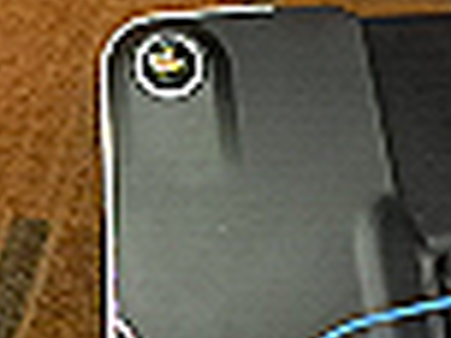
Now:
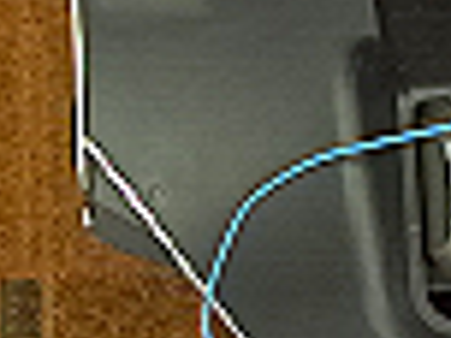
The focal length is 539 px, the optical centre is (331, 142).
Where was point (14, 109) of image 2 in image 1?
[79, 65]
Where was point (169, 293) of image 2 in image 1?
hidden
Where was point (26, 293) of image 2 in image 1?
[33, 232]
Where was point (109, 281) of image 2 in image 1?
hidden
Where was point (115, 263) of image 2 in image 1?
hidden
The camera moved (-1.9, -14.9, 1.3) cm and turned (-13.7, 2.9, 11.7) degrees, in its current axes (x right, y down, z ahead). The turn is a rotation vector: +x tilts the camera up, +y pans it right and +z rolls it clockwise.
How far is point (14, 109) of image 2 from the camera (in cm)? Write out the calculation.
In image 1: (79, 65)
Lens distortion: small
Without the rotation = (79, 65) rotated by (13.7, -2.9, -11.7) degrees = (5, -15)
Shift in y = -15 - 109 = -124 px
Pixels from centre = -15 - 142 = -157 px
Depth = (focal length · move down - pixels from centre · move ahead) / shift = (539 · (-14.9) - (-157) · 1.3) / (-124) = (-8031.1 - (-204.1)) / (-124) = -7827 / (-124) = 63.1 cm
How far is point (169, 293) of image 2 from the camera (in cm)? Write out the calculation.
In image 1: hidden, so can't triangulate
Depth by eye ≈ 66.5 cm
